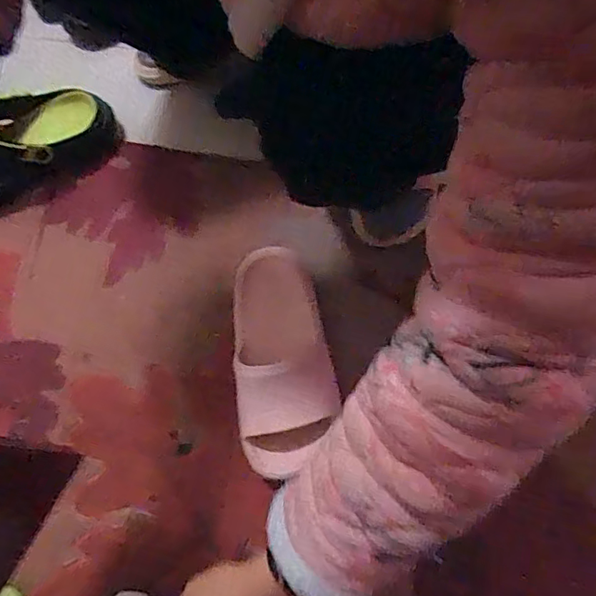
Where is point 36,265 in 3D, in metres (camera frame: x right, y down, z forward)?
(-0.326, -0.041, 0.637)

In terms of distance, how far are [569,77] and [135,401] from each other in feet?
1.754

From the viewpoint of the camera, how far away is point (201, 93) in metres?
0.688

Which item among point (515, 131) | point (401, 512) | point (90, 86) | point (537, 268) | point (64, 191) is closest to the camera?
point (515, 131)

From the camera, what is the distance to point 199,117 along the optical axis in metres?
0.694

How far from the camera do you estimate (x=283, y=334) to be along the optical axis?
552 millimetres

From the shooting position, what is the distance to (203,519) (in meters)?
0.534

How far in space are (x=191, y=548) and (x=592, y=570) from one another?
15.89 inches

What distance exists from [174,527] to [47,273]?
342mm

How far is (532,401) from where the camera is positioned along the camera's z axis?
24.0 cm

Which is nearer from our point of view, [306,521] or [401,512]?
[401,512]

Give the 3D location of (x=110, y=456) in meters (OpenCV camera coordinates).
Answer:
(-0.207, 0.175, 0.562)

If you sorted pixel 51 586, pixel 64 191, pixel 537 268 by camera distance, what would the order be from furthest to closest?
pixel 64 191
pixel 51 586
pixel 537 268

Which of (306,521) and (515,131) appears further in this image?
(306,521)

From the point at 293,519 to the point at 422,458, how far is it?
107 millimetres

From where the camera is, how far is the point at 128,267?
0.633 metres

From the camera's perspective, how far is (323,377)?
0.535 m

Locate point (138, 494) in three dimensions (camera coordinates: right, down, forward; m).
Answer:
(-0.172, 0.211, 0.548)

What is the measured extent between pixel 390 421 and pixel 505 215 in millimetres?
131

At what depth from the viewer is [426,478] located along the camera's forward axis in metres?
0.272

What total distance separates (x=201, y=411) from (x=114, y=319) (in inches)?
6.22

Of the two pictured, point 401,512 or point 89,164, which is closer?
point 401,512

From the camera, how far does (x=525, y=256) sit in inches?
8.61
